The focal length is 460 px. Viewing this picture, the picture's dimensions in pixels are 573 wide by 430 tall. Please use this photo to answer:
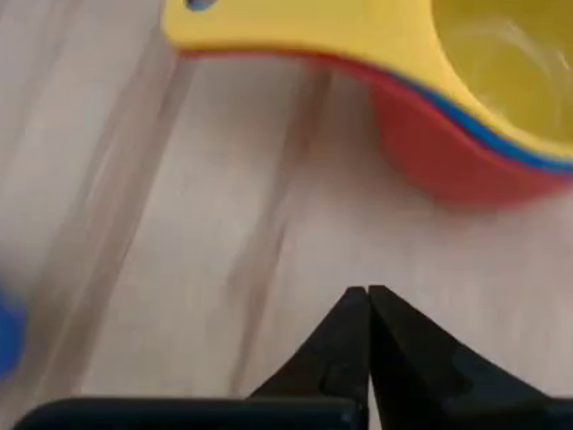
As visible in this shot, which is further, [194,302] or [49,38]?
[49,38]

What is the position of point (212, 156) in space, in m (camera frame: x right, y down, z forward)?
(-0.025, -0.020, 0.158)

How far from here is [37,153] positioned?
0.157m

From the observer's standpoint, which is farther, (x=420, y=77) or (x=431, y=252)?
(x=431, y=252)

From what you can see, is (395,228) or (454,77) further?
(395,228)

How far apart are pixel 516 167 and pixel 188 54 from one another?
0.281 feet

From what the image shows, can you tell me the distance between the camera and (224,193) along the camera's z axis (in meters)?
0.155

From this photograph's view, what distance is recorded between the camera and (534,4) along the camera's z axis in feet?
0.452

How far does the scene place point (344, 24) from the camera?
0.106 metres

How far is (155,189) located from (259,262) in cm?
4.2

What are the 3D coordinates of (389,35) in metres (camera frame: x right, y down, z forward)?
(0.024, -0.041, 0.103)

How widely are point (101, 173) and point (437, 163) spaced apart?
4.25 inches

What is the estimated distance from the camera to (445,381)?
60 mm

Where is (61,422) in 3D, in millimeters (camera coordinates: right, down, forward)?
(-17, 16, 36)

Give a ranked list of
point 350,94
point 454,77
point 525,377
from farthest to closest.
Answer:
point 350,94
point 525,377
point 454,77

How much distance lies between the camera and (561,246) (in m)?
0.153

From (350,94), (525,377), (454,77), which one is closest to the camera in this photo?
(454,77)

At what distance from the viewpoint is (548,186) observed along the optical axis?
11.2cm

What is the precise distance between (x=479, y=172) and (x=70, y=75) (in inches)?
5.46

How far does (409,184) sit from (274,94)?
0.188 ft

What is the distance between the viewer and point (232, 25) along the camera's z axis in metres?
0.112

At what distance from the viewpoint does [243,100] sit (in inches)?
6.42

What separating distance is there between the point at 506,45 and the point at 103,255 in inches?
5.82
